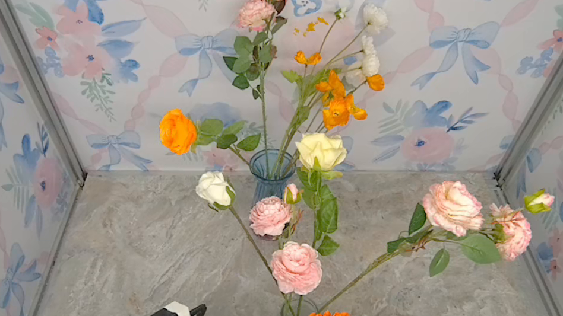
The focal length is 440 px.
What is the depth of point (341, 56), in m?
0.906
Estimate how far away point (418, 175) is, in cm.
124.3
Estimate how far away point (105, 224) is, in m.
1.123
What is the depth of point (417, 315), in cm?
97.0
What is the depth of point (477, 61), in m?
1.009
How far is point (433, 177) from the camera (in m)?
1.235
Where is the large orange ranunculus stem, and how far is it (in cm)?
(179, 132), 71.9 cm
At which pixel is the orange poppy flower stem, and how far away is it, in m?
(339, 107), 0.834 m
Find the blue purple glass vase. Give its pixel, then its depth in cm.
(271, 168), 99.2 cm
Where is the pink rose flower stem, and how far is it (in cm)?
(251, 52), 88.0 cm
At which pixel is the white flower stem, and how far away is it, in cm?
(360, 53), 88.5 cm
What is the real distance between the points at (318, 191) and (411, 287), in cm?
45.2
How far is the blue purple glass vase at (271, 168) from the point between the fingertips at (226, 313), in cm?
40.1
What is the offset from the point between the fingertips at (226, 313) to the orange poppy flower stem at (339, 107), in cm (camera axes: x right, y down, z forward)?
20.0, -36.1, 13.5
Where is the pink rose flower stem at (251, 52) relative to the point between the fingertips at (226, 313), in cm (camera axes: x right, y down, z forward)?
3.3, -48.1, 18.1
